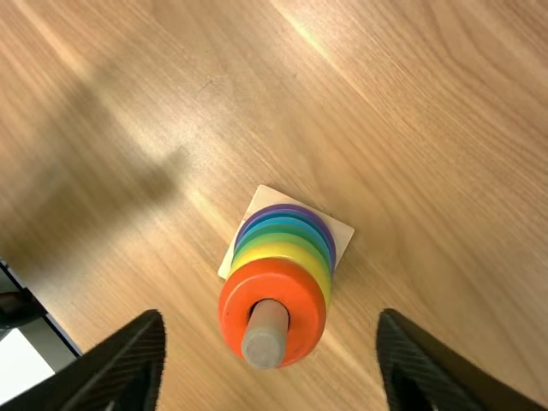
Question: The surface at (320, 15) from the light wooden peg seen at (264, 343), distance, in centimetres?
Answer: 26.2 cm

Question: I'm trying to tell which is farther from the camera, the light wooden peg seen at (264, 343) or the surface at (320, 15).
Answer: the surface at (320, 15)

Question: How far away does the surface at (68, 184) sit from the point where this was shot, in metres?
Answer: 0.302 m

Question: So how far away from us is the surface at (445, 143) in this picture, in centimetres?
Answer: 27.1 cm

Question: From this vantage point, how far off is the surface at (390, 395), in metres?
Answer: 0.085 m

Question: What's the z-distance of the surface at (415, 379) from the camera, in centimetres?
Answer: 7.0 cm

